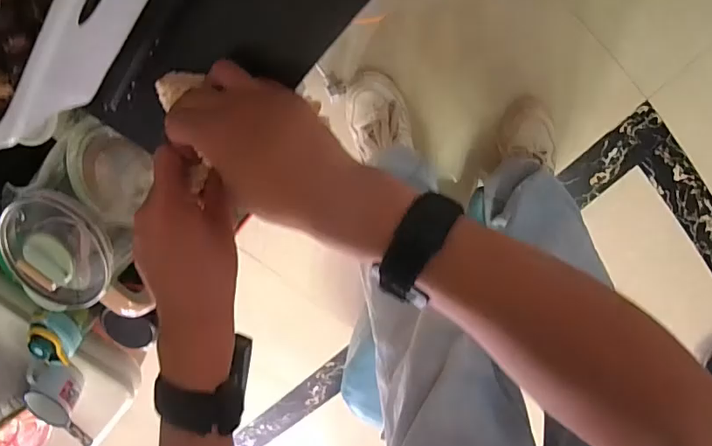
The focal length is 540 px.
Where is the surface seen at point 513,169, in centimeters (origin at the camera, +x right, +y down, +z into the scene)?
(26.6, -9.6, 88.7)

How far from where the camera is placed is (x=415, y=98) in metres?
0.95

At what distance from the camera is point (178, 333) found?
319 millimetres

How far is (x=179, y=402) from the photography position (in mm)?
314

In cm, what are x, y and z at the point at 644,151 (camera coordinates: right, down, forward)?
(55.4, -15.8, 93.1)

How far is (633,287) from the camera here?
1.05 metres

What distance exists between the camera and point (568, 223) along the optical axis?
811 millimetres

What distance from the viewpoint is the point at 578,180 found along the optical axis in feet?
3.20

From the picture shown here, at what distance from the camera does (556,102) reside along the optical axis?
91.5cm

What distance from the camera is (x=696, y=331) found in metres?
1.06

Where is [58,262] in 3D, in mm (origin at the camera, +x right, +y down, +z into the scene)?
(-264, 26, 426)

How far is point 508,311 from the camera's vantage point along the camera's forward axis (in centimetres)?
25.7

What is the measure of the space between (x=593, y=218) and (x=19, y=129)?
39.35 inches
